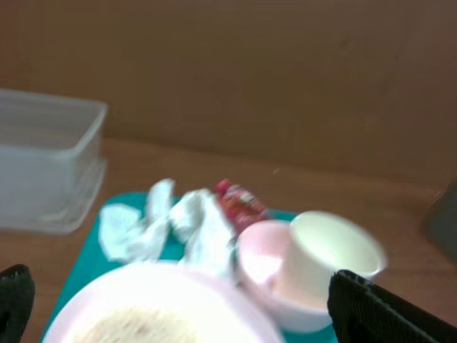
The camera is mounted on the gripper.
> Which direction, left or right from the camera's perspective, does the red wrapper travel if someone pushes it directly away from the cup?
left
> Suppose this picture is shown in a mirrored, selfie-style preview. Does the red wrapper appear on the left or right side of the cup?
right
